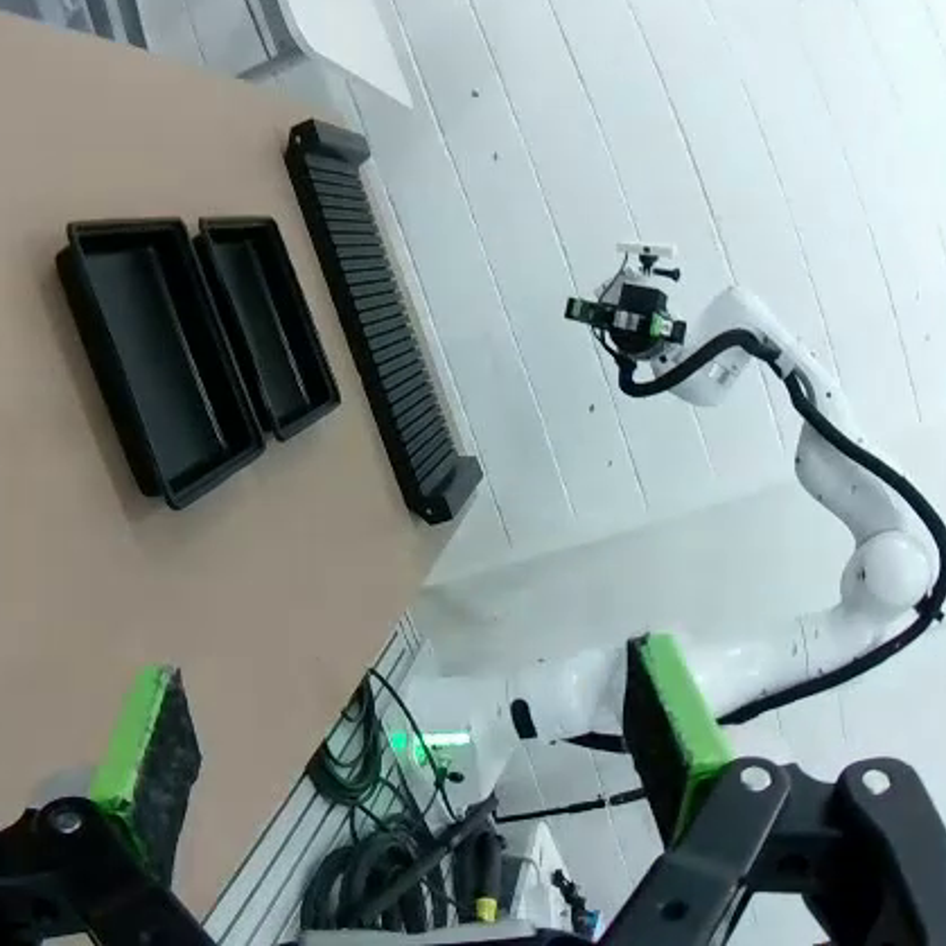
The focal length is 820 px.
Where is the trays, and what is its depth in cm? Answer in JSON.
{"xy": [159, 360], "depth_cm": 54.6}
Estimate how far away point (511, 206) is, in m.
2.02
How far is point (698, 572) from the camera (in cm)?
202.9
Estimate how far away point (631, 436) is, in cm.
206.2
